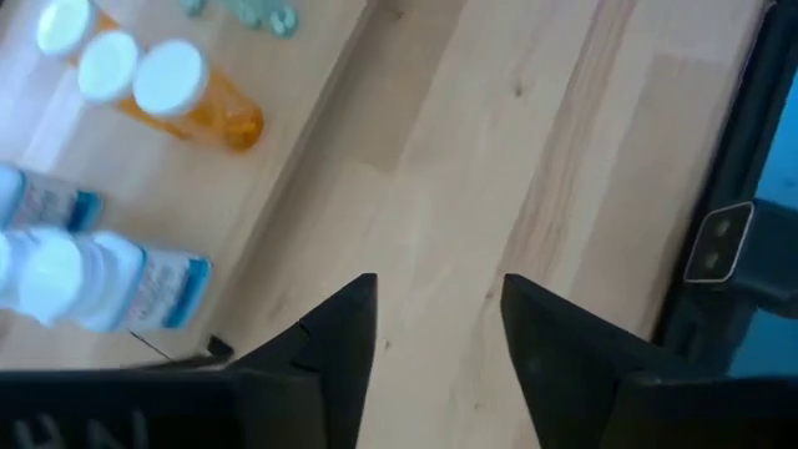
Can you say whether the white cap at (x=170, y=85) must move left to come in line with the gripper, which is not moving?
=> Nope
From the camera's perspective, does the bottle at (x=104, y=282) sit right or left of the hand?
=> Left
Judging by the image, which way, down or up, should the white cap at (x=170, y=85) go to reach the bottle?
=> Down
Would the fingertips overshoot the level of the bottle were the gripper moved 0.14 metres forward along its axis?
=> Yep
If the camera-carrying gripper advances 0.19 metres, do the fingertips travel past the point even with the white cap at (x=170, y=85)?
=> Yep
